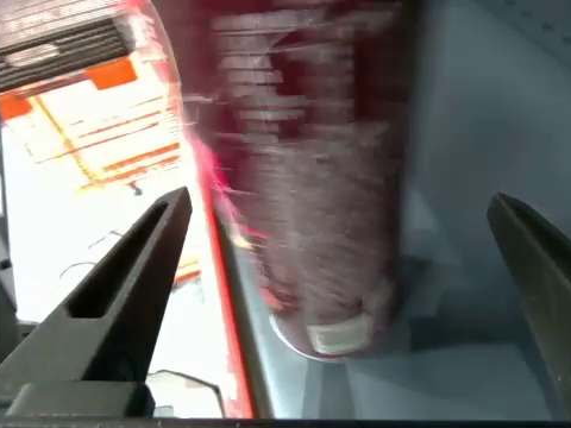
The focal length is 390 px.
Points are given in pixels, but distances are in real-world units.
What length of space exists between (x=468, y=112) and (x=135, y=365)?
0.29 m

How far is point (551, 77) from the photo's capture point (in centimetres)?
29.4

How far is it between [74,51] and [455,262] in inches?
26.61

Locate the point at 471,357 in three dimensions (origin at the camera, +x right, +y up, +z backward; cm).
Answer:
(9.2, -7.1, -18.3)

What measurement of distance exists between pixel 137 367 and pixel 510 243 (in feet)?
0.33

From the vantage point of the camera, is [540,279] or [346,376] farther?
[346,376]

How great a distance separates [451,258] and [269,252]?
5.48 inches

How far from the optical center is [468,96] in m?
0.30

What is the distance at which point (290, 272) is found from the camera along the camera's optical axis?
130 millimetres

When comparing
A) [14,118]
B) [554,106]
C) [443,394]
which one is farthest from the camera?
[14,118]

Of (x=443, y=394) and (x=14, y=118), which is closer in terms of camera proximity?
(x=443, y=394)

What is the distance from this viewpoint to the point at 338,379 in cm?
18.8

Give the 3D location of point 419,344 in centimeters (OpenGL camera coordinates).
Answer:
(6.9, -6.7, -19.2)

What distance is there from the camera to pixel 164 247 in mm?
103

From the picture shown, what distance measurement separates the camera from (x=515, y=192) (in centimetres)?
23.4

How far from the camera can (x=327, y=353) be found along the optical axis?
182 mm

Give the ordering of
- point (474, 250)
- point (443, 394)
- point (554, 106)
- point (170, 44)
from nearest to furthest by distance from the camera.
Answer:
point (170, 44), point (443, 394), point (474, 250), point (554, 106)

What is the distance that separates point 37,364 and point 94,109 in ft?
2.53

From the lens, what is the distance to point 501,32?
34.4 cm

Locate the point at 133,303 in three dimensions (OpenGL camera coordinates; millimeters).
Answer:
(-32, -19, -87)

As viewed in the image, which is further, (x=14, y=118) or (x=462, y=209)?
(x=14, y=118)

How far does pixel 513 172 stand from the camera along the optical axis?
0.24 meters

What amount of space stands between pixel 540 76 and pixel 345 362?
0.28 meters
